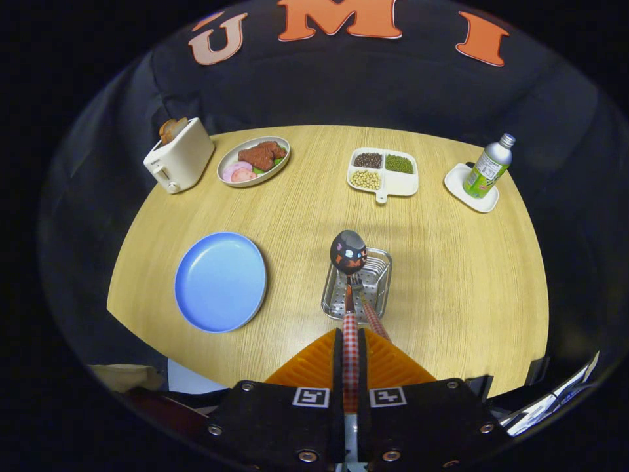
The blue plate near x=220, y=280 and the spot at pixel x=245, y=342: which one is nearer to the camera?
[A] the blue plate near x=220, y=280
[B] the spot at pixel x=245, y=342
-> [B]
Do you think the spoon near x=348, y=252 or the white coaster near x=478, y=204 is closer to the camera?
[A] the white coaster
[B] the spoon
-> [B]
Given the white toaster near x=179, y=159 and the spot at pixel x=329, y=313, return the one farther from the camera.
[A] the spot at pixel x=329, y=313
[B] the white toaster near x=179, y=159
-> [B]
Say how far the blue plate near x=220, y=280 is from the spot at pixel x=437, y=127.
[A] 43.4 in
[B] 29.7 in
[C] 20.4 in
[D] 63.4 in
-> [B]
please estimate depth for the round wooden table near x=462, y=281
[A] 24.9 in
[B] 11.6 in
-> [B]
what is distance of the spot at pixel x=437, y=127 to the camera
[A] 12.3 in
[B] 20.4 in
[C] 33.9 in
[D] 56.2 in
-> [B]
What depth would a depth sensor at the camera report for the spot at pixel x=190, y=187?
[A] 20.6 in
[B] 9.9 in
-> [A]
